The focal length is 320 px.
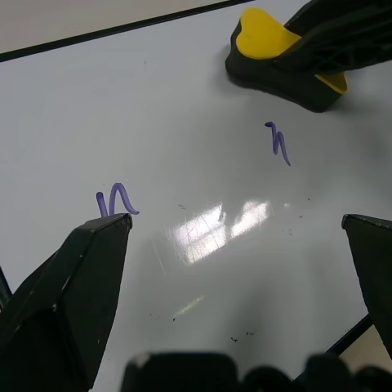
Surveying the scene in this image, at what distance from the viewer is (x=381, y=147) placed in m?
0.19

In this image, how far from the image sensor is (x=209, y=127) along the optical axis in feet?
0.56

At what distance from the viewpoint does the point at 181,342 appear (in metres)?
0.13

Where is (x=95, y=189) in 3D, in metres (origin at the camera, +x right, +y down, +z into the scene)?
(-0.044, -0.003, 0.146)

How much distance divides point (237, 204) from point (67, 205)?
77mm

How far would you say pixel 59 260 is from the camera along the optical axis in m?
0.07

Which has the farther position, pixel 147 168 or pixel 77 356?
pixel 147 168

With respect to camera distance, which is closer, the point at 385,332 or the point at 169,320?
the point at 385,332

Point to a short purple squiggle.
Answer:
[280, 141]

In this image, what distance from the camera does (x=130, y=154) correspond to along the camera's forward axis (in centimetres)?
15.6

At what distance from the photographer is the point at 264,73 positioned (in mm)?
171

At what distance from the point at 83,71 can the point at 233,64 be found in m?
0.08

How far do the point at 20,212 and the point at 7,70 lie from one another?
0.07 metres

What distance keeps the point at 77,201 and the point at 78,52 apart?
0.278ft

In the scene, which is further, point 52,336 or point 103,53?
point 103,53

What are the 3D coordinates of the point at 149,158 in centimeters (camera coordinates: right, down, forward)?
(-2.2, -1.8, 15.6)

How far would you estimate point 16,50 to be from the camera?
16.6 cm

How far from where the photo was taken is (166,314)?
130 millimetres
